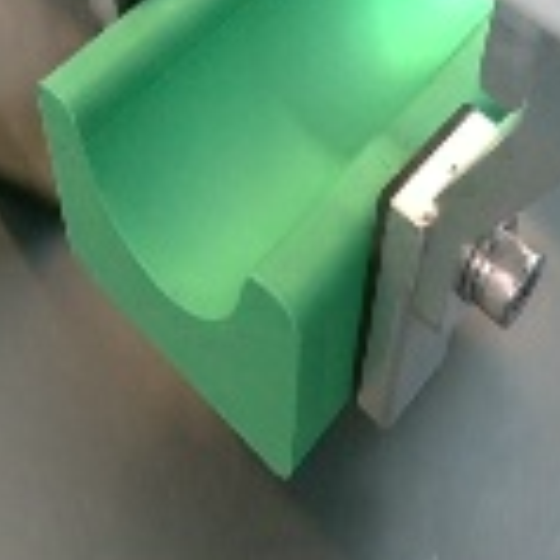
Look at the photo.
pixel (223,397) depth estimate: 140 mm
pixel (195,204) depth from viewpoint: 147 mm
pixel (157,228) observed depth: 144 mm
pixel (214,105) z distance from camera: 156 mm
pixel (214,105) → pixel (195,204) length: 18 mm
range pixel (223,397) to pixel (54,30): 136 mm
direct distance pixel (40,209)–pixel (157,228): 74 mm
